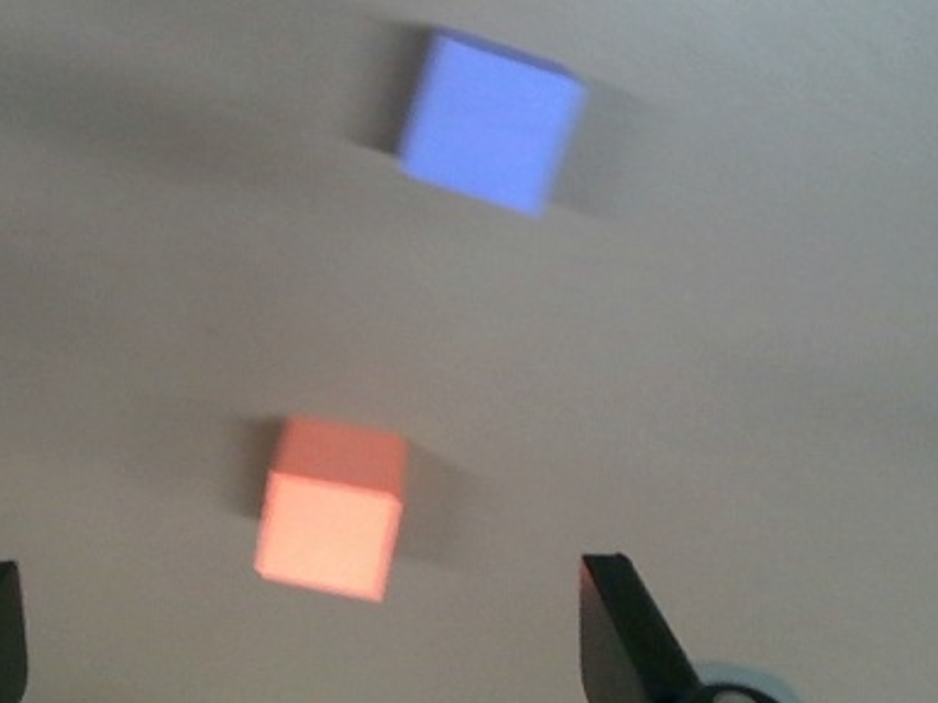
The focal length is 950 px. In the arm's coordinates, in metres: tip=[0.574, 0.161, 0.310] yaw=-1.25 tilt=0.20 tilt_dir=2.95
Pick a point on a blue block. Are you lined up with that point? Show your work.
Blue block: at (492, 118)
Going straight down, the gripper lands at: (398, 170)
Gap right in the picture ≈ 0.042 m
Gap up in the picture ≈ 0.035 m
Picture right, in the arm's axes = (cos(yaw), sin(yaw)) = (cos(-1.25), sin(-1.25)) = (0.315, -0.949)
Picture up, in the arm's axes = (-sin(yaw), cos(yaw)) = (0.949, 0.315)
Move = gap right * picture right + gap up * picture up = 0.042 * (0.315, -0.949) + 0.035 * (0.949, 0.315) = (0.046, -0.029) m
New position = tip + move = (0.574, 0.161) + (0.046, -0.029) = (0.620, 0.132) m
Distance to move = sqrt(0.046^2 + (-0.029)^2) = 0.054 m
Lined up (within 0.02 m)? 0.054 >= 0.02, so no
